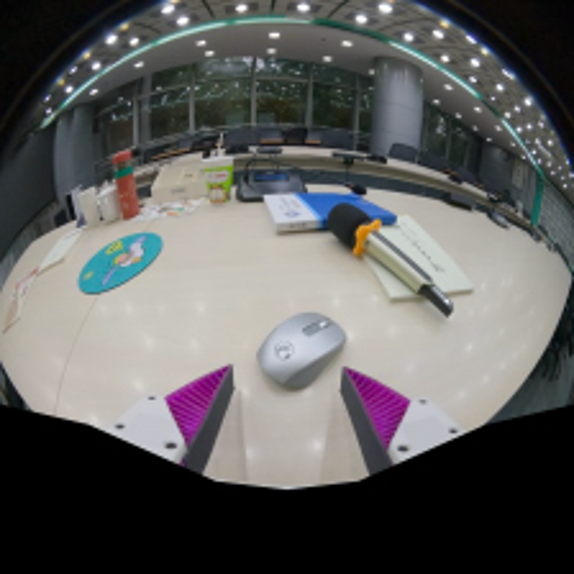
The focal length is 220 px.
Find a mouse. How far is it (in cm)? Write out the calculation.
Location: (295, 352)
Opposite edges: (279, 325), (322, 368)
Apparent size = √((322 - 279)² + (368 - 325)²) = 61 px
True size ≈ 6.0 cm
Distance from the camera = focal length × true size / apparent size = 220 × 6.0 / 61 = 21.6 cm
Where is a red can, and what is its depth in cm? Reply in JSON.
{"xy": [121, 160], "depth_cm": 43.0}
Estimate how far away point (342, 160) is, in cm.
154.7
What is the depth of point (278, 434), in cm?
16.4
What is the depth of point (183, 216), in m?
0.527
